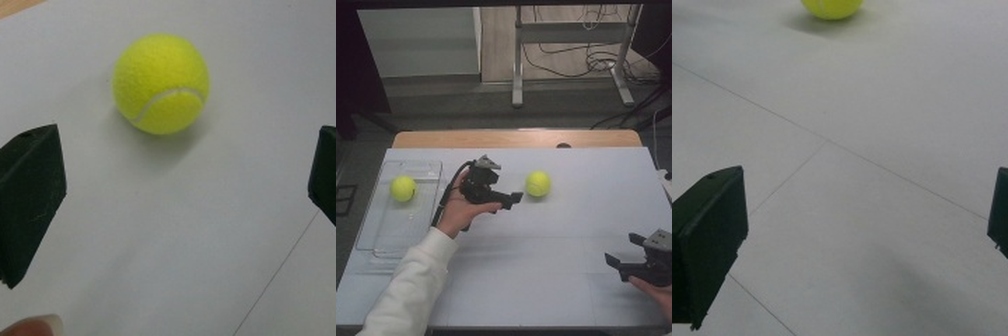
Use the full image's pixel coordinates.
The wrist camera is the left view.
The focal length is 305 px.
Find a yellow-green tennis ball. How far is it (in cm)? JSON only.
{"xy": [161, 83], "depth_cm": 18.0}
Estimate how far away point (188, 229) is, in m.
0.196
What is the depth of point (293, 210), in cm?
21.7
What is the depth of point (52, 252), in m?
0.176
